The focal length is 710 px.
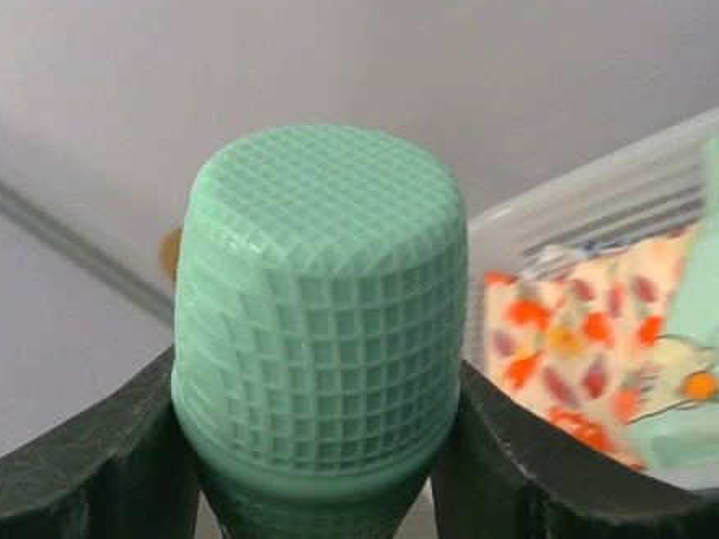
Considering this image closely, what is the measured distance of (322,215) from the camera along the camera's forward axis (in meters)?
0.083

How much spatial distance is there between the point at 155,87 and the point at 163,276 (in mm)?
330

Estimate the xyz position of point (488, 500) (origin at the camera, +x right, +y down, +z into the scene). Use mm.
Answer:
(16, 28, 87)

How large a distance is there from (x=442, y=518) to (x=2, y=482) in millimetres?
74

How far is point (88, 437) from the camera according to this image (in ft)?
0.302

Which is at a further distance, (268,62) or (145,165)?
(145,165)

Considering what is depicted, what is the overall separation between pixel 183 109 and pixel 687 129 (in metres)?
0.461

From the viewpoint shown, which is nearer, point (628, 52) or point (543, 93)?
point (628, 52)

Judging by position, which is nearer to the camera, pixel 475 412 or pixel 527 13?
pixel 475 412

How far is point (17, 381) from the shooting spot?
0.818 metres

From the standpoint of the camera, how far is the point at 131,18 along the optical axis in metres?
0.630

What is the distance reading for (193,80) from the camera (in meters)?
0.675

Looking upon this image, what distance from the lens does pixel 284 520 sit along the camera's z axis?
103 mm

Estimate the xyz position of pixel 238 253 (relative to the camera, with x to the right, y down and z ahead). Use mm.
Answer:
(-14, -2, 79)

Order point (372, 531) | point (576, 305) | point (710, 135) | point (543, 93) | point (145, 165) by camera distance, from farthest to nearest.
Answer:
point (145, 165) → point (543, 93) → point (576, 305) → point (710, 135) → point (372, 531)

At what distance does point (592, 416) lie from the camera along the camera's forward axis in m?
0.481

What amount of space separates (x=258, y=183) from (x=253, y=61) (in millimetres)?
590

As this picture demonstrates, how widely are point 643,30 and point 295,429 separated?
1.812 feet

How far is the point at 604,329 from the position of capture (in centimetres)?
52.3

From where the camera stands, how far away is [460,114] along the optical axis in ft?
2.121

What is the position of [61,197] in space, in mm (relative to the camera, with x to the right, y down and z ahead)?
(-372, -89, 863)

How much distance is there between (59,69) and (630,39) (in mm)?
530

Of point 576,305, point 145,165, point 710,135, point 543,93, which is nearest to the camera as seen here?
point 710,135
